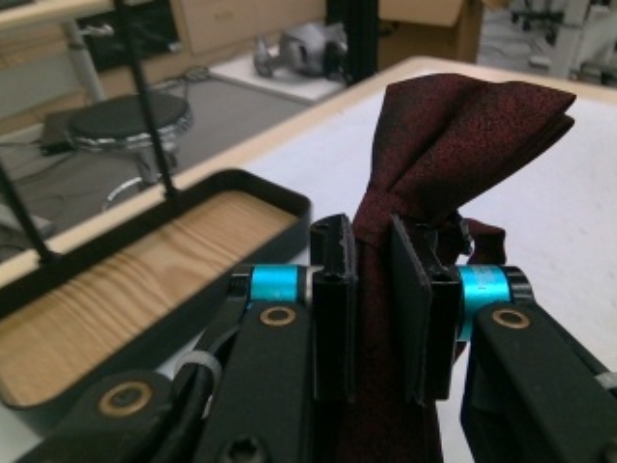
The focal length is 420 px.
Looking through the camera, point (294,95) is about 226.5 centimeters away.
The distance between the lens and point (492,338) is 6.4 centimeters.
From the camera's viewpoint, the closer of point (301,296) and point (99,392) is point (99,392).
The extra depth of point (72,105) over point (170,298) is 194.1 centimeters.
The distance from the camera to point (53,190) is 168.4 centimeters.
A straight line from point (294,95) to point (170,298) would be 214.9 centimeters long.
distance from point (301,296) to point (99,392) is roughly 3.8 centimeters
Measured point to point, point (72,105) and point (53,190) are 74.1 centimeters apart.
